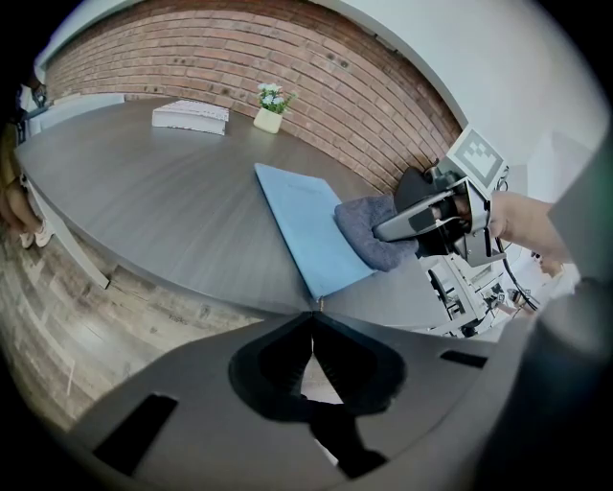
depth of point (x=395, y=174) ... 763 mm
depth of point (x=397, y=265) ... 157 mm
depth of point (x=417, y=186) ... 673 mm
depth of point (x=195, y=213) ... 108 mm
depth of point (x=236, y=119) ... 415 mm
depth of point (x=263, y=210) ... 156 mm
